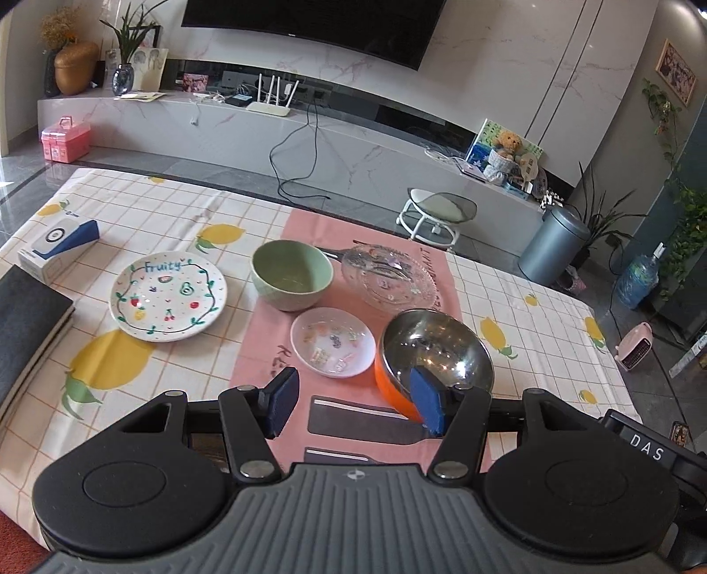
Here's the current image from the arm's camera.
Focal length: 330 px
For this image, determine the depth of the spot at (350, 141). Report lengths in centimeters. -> I'd estimate 133 centimeters.
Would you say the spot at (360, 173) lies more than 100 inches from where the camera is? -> No
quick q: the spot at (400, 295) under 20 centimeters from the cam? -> No
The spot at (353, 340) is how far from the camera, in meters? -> The depth is 0.38 meters.
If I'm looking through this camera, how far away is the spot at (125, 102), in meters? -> I'd estimate 1.13 meters.
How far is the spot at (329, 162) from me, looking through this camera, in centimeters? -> Somewhere near 140 centimeters.
